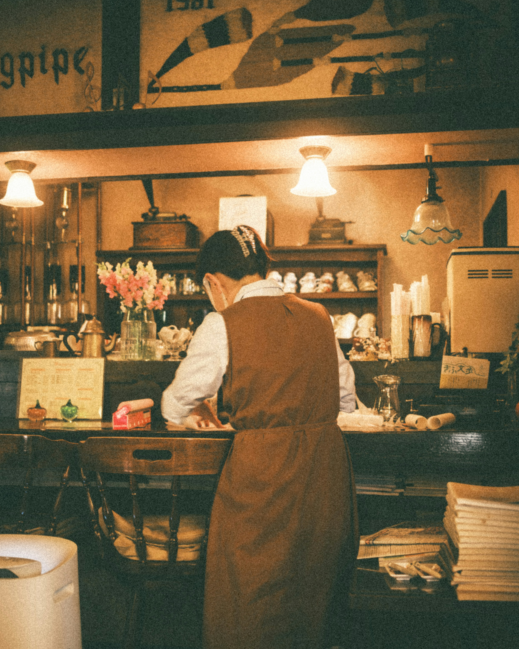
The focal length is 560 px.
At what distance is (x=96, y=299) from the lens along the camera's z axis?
5.18 meters

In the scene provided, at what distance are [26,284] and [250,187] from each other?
2.29 meters

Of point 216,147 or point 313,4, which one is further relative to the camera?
point 313,4

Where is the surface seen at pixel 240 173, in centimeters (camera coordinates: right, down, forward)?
(-11, -88, 323)

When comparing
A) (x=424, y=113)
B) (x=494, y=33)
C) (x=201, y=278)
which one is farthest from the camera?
(x=494, y=33)

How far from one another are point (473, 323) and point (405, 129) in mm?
971

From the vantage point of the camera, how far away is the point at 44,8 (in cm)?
400

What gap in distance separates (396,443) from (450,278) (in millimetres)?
1096

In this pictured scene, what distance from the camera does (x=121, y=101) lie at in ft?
10.6

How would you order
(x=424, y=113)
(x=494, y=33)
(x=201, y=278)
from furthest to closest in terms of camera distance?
(x=494, y=33) → (x=424, y=113) → (x=201, y=278)

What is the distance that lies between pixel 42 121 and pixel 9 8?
6.33 ft

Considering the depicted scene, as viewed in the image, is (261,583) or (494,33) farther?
(494,33)

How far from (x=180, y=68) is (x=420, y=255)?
8.29 ft

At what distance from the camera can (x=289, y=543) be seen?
1.52m

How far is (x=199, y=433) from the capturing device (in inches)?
81.2

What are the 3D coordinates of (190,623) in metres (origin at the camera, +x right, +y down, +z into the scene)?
(-0.28, 1.21, 2.24)

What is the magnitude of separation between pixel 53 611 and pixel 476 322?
7.04 feet

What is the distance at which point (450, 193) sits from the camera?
16.0 feet

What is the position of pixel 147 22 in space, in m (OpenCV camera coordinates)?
(-0.78, -2.11, 3.88)

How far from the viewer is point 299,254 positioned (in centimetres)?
476

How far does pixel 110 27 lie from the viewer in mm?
3878

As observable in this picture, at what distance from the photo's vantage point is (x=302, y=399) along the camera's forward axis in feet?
5.09
